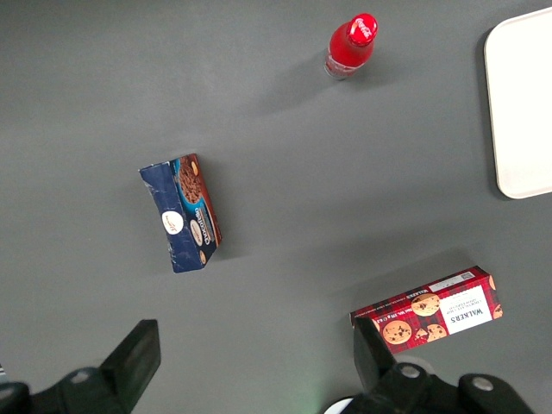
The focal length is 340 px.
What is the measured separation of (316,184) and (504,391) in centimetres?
43.5

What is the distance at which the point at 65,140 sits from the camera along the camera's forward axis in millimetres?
505

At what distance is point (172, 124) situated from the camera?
0.495 meters

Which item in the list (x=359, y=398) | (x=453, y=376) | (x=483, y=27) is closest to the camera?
(x=359, y=398)

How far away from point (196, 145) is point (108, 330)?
367mm

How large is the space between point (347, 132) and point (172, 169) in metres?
0.258

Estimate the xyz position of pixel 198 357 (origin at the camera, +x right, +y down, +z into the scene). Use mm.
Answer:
(-143, 262, 598)

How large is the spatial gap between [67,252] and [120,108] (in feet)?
0.841

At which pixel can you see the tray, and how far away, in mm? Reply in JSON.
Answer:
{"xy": [521, 103], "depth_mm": 474}

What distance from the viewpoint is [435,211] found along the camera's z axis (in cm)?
52.4

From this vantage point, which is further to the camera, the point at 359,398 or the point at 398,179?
the point at 398,179

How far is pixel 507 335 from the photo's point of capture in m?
0.568

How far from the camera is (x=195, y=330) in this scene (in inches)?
23.00

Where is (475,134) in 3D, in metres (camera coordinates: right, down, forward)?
(0.290, -0.114, 0.489)

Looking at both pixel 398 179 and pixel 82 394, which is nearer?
pixel 82 394

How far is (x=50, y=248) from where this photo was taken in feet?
1.806

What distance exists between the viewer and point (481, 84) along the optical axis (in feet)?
1.545

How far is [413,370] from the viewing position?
0.102 m
